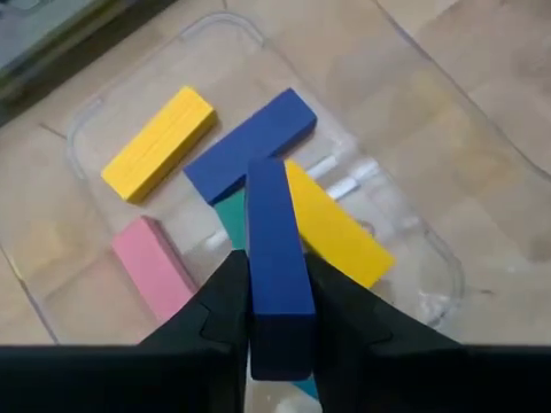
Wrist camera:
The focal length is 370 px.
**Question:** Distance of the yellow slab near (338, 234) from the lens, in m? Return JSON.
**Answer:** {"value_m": 0.187}

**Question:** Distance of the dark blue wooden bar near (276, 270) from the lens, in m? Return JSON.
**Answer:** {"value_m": 0.088}

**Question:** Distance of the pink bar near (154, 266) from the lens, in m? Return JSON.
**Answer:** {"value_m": 0.203}

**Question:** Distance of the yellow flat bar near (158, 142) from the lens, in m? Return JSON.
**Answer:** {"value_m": 0.210}

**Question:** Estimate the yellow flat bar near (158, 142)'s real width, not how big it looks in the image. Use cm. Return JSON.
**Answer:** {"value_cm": 2.8}

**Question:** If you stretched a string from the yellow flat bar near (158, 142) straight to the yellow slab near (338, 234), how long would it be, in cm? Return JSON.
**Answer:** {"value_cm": 11.0}

